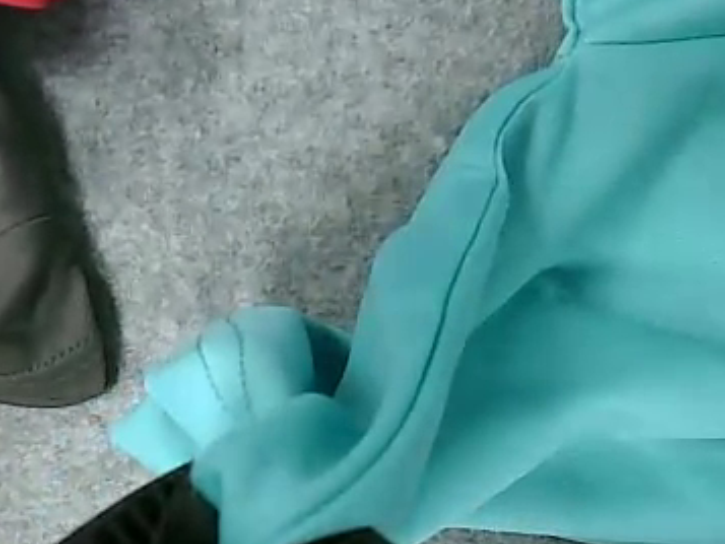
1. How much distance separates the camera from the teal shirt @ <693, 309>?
19 centimetres
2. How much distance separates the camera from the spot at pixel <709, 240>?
19 centimetres
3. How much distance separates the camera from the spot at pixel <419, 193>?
24 centimetres
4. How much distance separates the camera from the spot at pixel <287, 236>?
24 centimetres
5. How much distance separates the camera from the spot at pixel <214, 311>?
24 centimetres
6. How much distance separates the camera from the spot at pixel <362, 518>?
12 centimetres
